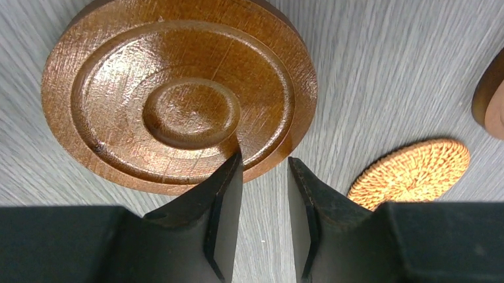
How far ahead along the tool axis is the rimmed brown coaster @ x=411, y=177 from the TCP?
22 mm.

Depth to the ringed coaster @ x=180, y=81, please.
110 mm.

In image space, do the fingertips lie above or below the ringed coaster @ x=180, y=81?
Below.

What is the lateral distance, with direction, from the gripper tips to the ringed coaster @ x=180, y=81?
31 mm left.

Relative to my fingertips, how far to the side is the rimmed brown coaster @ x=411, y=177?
108 mm right.

